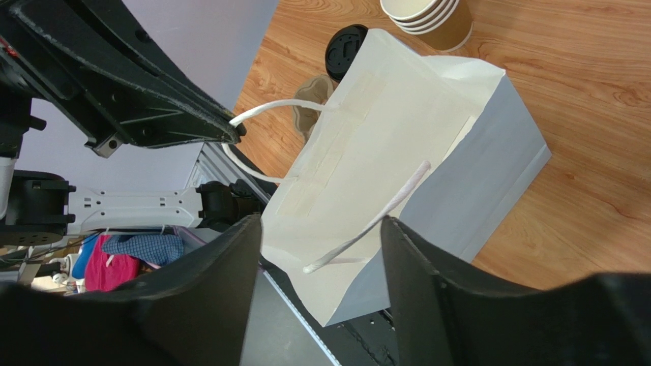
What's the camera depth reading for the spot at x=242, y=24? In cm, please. 77.4 centimeters.
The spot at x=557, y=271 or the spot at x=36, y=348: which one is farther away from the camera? The spot at x=557, y=271.
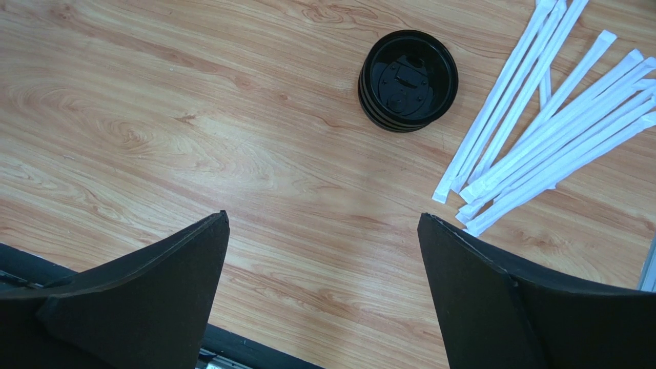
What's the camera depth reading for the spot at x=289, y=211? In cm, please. 35.8 centimeters.
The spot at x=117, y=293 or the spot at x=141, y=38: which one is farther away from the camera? The spot at x=141, y=38.
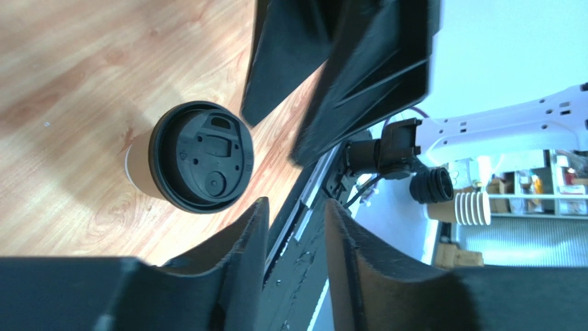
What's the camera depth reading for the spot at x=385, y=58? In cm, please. 14.5 centimeters.
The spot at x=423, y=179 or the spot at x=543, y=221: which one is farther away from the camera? The spot at x=543, y=221.
